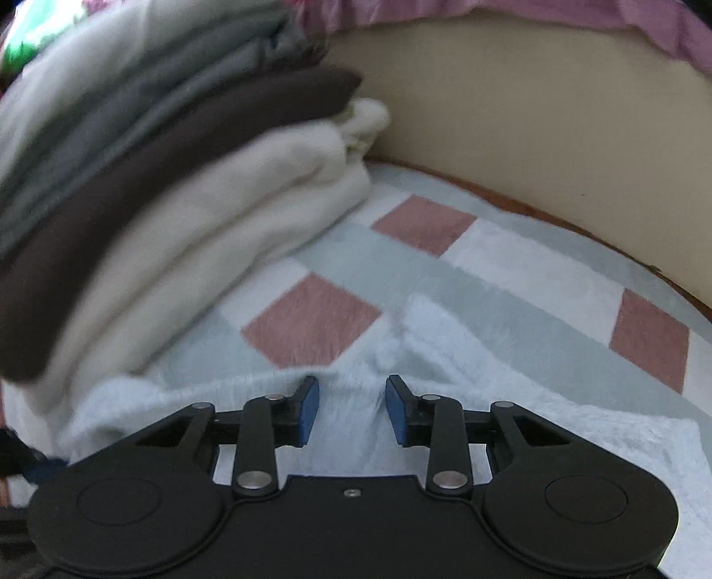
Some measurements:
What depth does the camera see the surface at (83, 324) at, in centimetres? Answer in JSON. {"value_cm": 14.8}
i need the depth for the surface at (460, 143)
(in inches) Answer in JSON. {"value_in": 11.0}
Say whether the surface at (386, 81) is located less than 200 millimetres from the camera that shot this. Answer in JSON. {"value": false}
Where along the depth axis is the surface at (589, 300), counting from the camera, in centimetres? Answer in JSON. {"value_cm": 18.7}
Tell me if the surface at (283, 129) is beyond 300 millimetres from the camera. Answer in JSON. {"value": false}
